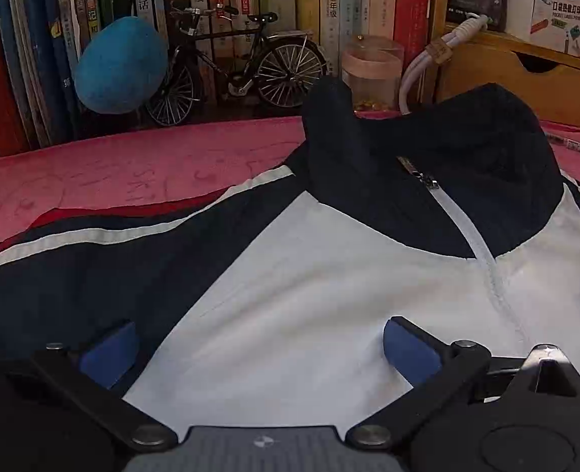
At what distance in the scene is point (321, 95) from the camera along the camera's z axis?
8.31 inches

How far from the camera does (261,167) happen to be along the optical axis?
0.834ft

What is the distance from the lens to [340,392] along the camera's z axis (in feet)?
0.417

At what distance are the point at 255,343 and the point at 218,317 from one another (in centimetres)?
1.9

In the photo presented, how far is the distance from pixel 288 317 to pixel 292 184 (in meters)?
0.084

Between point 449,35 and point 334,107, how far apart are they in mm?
160

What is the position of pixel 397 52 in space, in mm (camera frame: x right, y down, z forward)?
(95, -158, 291)

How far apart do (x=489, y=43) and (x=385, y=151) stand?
0.548 ft

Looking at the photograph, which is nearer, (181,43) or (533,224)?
(533,224)

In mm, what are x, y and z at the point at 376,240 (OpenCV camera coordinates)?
(42, 2, 179)

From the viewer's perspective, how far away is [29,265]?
159mm

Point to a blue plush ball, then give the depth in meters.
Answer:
[121, 65], 0.227 meters

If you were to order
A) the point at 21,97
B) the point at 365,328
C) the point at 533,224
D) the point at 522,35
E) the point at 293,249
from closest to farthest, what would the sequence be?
the point at 365,328, the point at 293,249, the point at 533,224, the point at 21,97, the point at 522,35

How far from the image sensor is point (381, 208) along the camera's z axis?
0.627 ft

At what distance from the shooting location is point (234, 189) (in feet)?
0.654

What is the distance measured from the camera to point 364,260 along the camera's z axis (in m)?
0.170

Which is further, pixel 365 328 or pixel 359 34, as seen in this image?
pixel 359 34

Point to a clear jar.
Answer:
(371, 70)

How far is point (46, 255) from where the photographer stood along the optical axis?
0.164m

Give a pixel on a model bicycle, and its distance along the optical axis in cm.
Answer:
[240, 62], 29.7 cm
